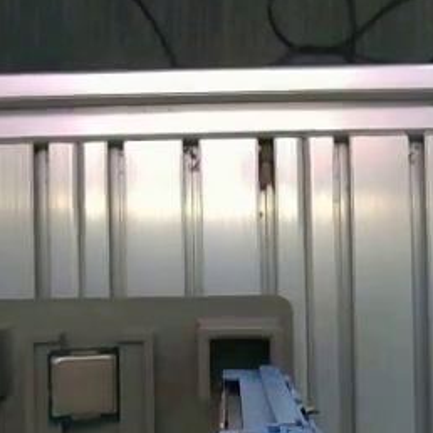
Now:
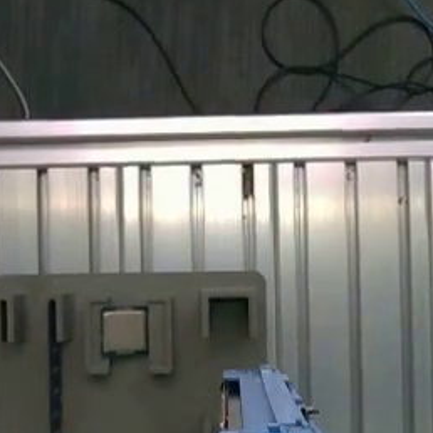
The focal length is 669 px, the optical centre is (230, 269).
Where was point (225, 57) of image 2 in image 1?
[227, 35]
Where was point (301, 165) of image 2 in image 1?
[343, 140]
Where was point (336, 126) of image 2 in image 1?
[393, 84]
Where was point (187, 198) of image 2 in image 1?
[177, 190]
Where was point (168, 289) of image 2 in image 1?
[150, 323]
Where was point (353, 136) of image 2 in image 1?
[416, 100]
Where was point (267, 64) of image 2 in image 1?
[275, 43]
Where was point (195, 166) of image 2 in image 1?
[190, 142]
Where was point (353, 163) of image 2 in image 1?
[419, 137]
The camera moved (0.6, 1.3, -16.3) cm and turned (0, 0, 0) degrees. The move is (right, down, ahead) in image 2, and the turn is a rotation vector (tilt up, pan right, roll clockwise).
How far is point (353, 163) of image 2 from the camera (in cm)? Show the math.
Match in image 1: (419, 137)
Lens distortion: small
With the camera's turn undone = (419, 137) rotated by (0, 0, 0) degrees = (419, 137)
Parallax in x = 419 - 353 = 66 px
Pixels from centre = 419 - 230 = 189 px
Depth = (focal length × move right - pixels from centre × move ahead) / parallax = (669 × 0.6 - 189 × (-16.3)) / 66 = (401.4 - (-3080.7)) / 66 = 3482.1 / 66 = 52.8 cm
